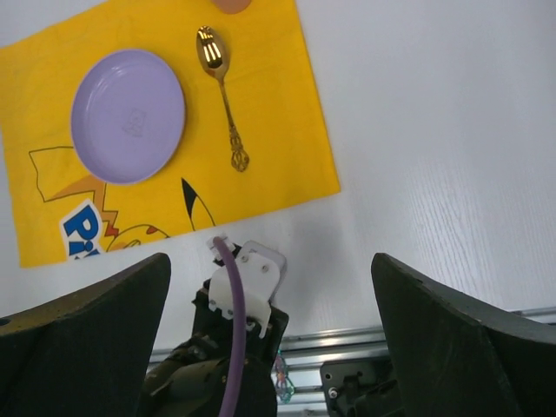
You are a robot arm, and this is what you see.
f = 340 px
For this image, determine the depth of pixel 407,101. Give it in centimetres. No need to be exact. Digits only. 41
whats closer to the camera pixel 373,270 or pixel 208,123 pixel 373,270
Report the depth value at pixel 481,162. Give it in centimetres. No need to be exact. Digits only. 39
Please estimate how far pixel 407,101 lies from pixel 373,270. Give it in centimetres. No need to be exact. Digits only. 33
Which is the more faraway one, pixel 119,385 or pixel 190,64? pixel 190,64
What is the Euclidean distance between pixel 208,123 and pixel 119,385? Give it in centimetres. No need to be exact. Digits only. 43
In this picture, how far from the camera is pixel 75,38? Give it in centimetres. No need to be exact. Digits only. 55
